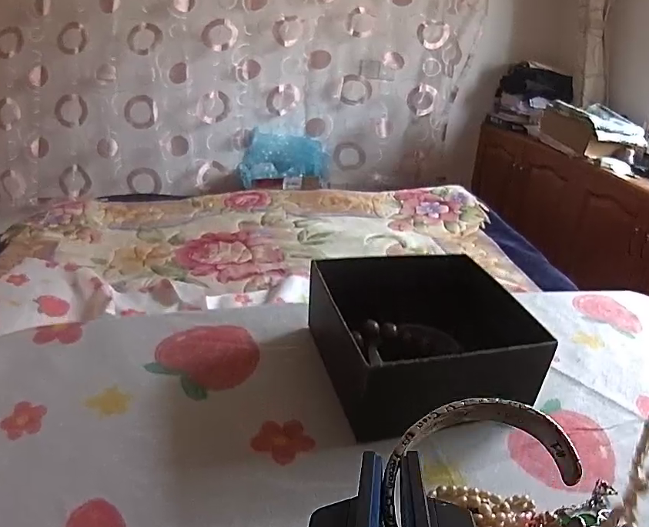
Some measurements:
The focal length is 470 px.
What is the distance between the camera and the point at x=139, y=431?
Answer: About 0.26 m.
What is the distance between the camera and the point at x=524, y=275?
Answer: About 1.12 m.
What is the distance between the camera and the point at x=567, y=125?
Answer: About 1.68 m.
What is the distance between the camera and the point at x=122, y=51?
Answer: About 1.74 m.
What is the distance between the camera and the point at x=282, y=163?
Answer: About 2.06 m.
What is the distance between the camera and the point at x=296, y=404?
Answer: About 0.28 m.
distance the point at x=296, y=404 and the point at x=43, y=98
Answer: That's roughly 2.06 m.
